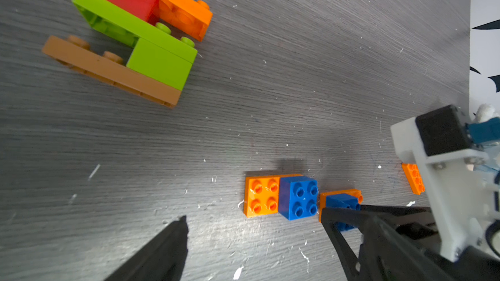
Compute the distance along the gripper's forward axis from the finger tips to the blue brick at pixel (283, 196). About 7 cm
Tell me how far the end effector's fingertips are from the loose orange brick at pixel (412, 178). About 32 cm
Before grasping the blue brick at pixel (283, 196), does the gripper need to go left? No
